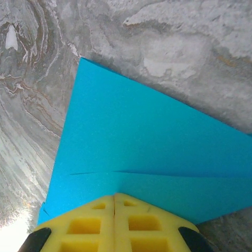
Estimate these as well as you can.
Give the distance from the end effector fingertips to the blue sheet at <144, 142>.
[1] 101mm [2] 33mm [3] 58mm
[2]
